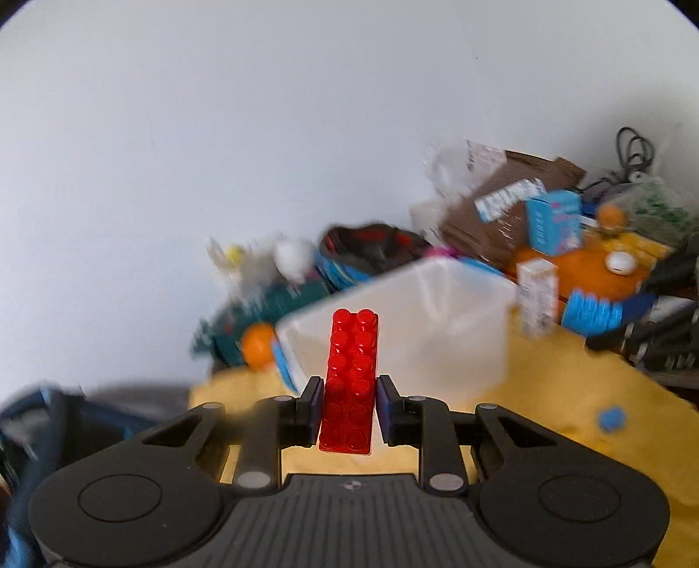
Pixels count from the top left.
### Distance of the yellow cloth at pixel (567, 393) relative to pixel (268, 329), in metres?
Approximately 0.501 m.

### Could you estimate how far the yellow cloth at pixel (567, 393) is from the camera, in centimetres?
Approximately 33.0 cm.

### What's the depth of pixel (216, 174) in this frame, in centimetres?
Approximately 62.5 cm.

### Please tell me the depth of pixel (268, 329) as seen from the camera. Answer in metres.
Approximately 0.595 m.

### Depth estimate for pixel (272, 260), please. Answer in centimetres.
Approximately 67.2 cm.

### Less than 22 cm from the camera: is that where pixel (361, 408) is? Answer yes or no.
Yes.

